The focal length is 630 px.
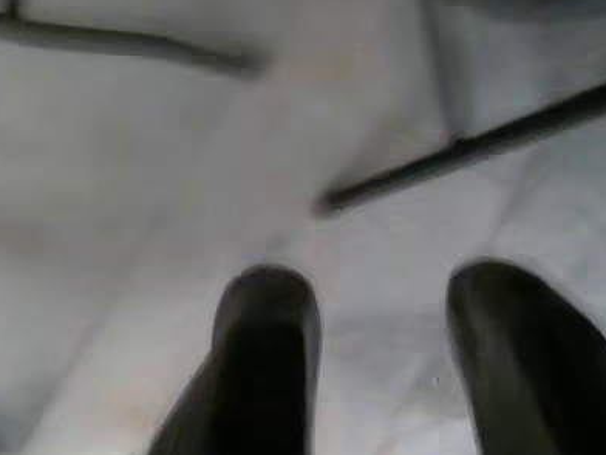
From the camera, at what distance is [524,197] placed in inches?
27.25

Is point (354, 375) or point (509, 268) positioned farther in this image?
point (354, 375)

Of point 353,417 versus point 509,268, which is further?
point 353,417

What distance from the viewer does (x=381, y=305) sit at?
65.4 cm

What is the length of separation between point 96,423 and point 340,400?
0.814ft

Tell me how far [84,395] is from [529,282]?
0.60m

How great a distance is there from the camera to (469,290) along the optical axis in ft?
0.31

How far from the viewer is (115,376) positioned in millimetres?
621

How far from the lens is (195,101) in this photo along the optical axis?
651mm

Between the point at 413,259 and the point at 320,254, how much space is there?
97 mm

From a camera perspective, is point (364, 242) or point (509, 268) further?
point (364, 242)

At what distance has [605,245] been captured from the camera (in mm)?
750

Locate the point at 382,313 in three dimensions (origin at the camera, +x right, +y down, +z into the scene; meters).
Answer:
(0.083, 0.090, 0.655)

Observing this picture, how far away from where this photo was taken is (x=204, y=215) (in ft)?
2.10

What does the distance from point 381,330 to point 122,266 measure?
27.3 cm

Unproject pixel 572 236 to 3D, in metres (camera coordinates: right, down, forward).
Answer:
(0.310, 0.010, 0.725)

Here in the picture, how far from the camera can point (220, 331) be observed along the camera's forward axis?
0.257 feet

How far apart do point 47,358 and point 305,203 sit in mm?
302

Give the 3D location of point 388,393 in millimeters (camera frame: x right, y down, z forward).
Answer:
(90, 174, 652)

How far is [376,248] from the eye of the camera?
2.145ft
